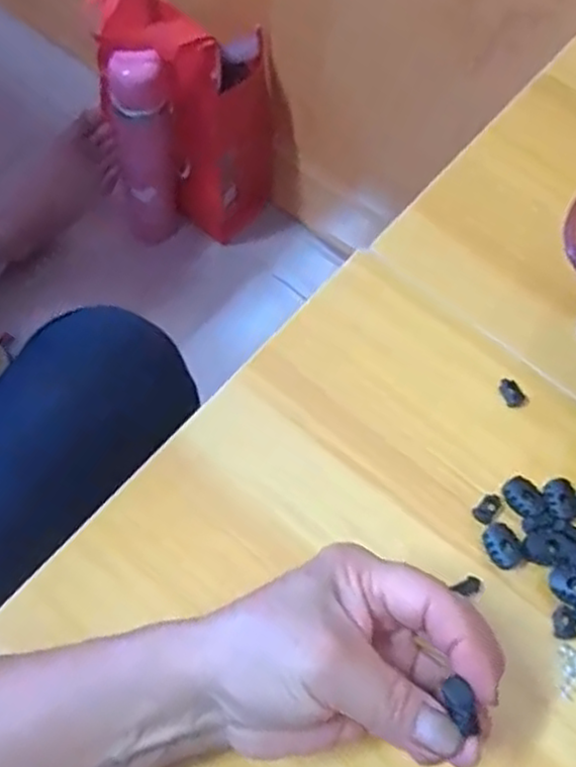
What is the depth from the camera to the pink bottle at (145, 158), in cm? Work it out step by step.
Edge pixels: (129, 50), (162, 241)
Actual size across the line of sight: about 24.0 cm
Size in pixels = sqrt((162 - 129)^2 + (241 - 50)^2) = 194 px
Focal length: about 730 px
Distance = focal length * actual size / size in pixels = 730 * 24.0 / 194 = 90.3 cm
